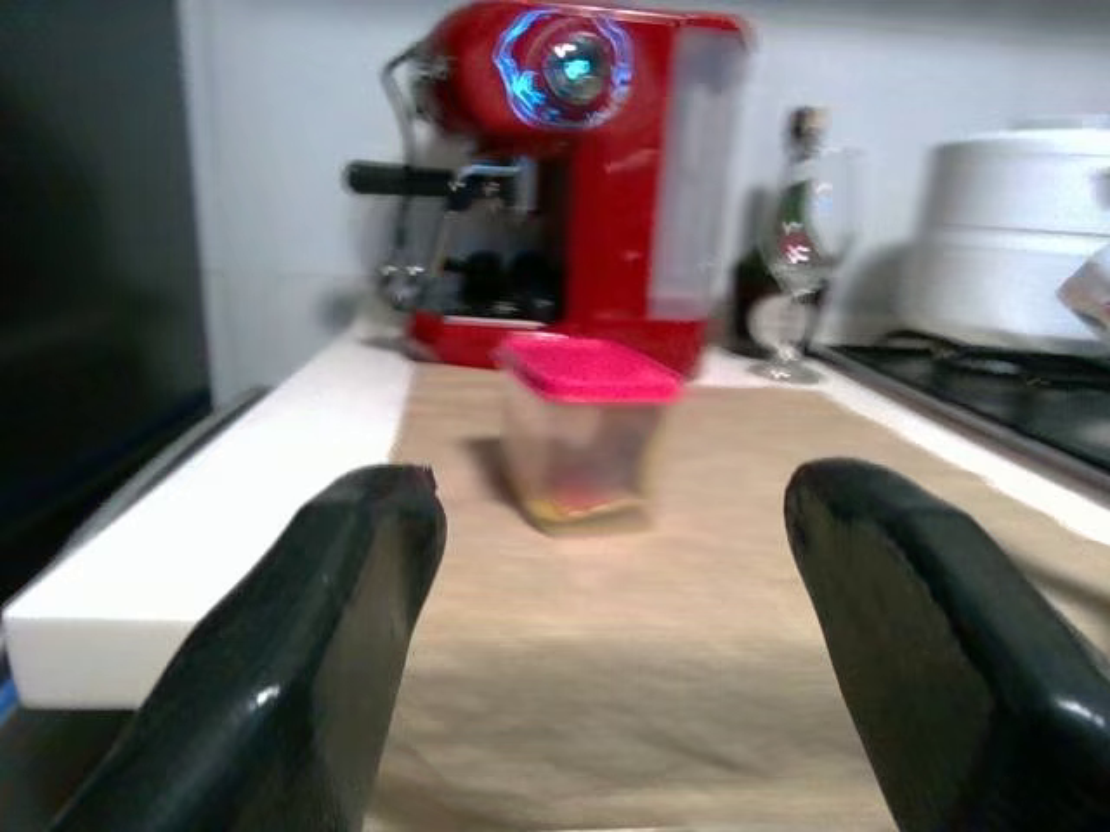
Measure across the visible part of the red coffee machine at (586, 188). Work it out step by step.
Actual span ≈ 30.7 cm
Opposite edges: (348, 168), (724, 201)
Apparent span = √((724 - 348)² + (201 - 168)²) = 377 px
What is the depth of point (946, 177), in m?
0.597
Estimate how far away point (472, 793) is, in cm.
23.3
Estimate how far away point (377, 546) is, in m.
0.075
